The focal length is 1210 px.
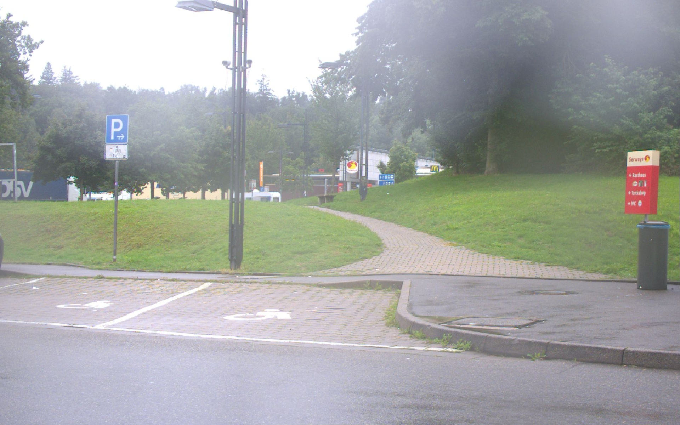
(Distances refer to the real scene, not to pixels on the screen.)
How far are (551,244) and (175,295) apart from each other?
10.2 m

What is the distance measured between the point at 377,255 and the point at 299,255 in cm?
157

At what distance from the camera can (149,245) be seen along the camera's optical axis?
27771 mm

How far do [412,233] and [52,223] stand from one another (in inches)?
361

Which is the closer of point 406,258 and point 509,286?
point 509,286

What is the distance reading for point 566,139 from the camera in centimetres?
4836

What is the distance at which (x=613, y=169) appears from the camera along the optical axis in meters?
41.8

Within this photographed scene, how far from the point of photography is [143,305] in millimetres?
17377

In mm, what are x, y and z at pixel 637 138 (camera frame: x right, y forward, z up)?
(9949, 40305, 2309)

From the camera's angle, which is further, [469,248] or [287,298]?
[469,248]

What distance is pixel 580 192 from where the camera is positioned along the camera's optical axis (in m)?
35.5

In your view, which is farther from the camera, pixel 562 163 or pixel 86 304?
pixel 562 163

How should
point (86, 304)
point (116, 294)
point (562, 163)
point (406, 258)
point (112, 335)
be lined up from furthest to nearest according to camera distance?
point (562, 163) > point (406, 258) > point (116, 294) > point (86, 304) > point (112, 335)

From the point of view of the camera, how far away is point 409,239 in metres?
28.1

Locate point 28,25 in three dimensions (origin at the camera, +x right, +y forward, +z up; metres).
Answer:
(-13.95, 54.81, 8.20)

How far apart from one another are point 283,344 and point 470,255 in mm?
11491

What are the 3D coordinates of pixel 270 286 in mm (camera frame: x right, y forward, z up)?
(-1103, 20004, -1287)

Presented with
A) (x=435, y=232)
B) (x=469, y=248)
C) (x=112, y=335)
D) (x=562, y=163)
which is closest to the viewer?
(x=112, y=335)

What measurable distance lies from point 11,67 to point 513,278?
38563 mm

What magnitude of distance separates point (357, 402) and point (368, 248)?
53.6ft

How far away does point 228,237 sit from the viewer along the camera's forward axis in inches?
1064

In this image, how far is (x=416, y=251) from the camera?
25177 millimetres

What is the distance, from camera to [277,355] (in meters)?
12.0
